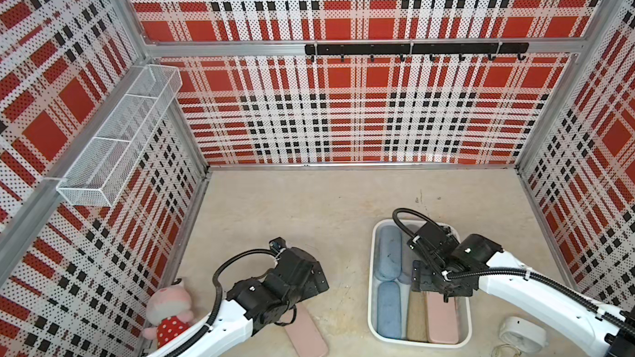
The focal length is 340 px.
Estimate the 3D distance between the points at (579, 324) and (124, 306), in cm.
96.1
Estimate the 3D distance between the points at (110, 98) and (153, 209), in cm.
32.6
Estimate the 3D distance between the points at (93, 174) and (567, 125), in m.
1.25
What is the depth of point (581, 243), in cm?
97.3
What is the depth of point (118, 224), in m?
0.83
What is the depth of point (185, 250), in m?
1.02
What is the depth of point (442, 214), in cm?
109.5
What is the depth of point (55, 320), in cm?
65.0
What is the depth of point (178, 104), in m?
1.06
